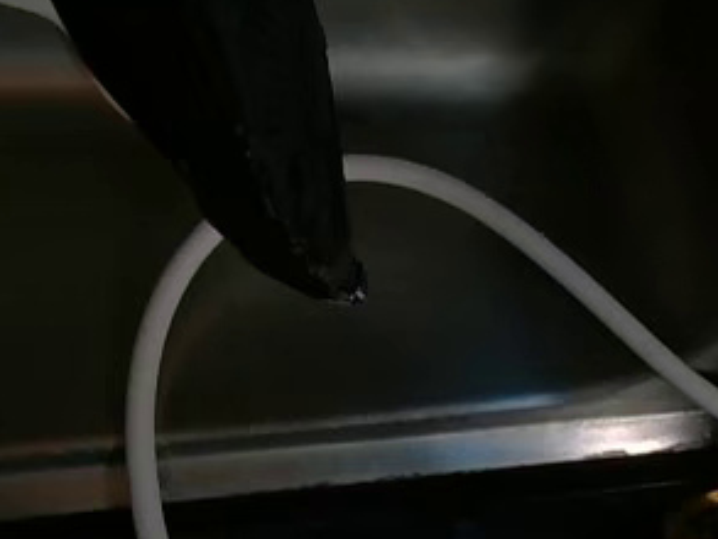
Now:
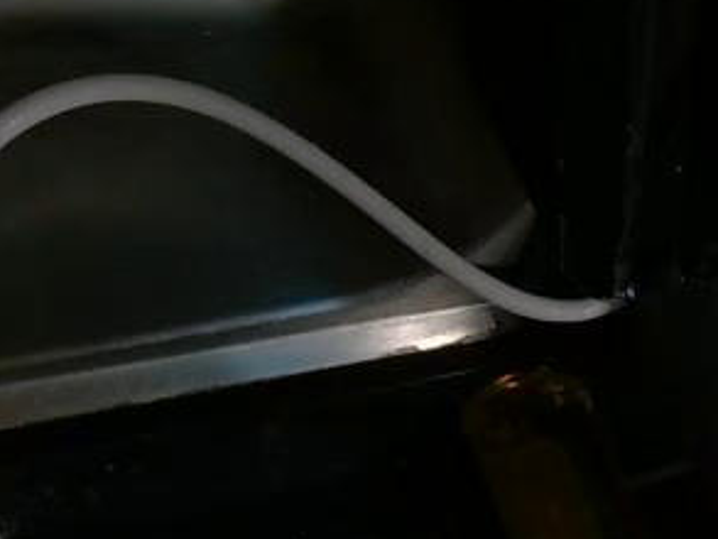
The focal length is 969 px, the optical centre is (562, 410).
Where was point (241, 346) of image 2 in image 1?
[446, 435]
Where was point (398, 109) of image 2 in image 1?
[631, 202]
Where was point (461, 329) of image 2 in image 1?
[674, 436]
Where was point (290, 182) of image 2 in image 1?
[513, 270]
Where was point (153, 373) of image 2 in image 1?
[357, 456]
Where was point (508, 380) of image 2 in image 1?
[717, 495]
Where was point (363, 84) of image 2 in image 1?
[598, 175]
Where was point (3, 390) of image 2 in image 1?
[213, 461]
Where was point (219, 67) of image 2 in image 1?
[455, 151]
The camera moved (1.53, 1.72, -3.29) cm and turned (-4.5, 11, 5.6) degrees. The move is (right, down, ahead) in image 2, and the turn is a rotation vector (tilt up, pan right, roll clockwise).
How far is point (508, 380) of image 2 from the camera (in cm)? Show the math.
In image 1: (717, 495)
Lens distortion: small
With the camera's turn undone = (717, 495) rotated by (4.5, -11, -5.6) degrees = (533, 412)
Parallax in y = 412 - 380 = 32 px
Pixels from centre = 412 - 410 = 2 px
Depth = (focal length * move down - pixels from centre * move ahead) / parallax = (969 * 1.72 - 2 * (-3.29)) / 32 = (1666.68 - (-6.58)) / 32 = 1673.26 / 32 = 52.3 cm
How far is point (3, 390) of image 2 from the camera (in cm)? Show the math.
In image 1: (213, 461)
Lens distortion: small
With the camera's turn undone = (213, 461) rotated by (4.5, -11, -5.6) degrees = (-11, 433)
Parallax in y = 433 - 390 = 43 px
Pixels from centre = 433 - 410 = 23 px
Depth = (focal length * move down - pixels from centre * move ahead) / parallax = (969 * 1.72 - 23 * (-3.29)) / 43 = (1666.68 - (-75.67)) / 43 = 1742.35 / 43 = 40.5 cm
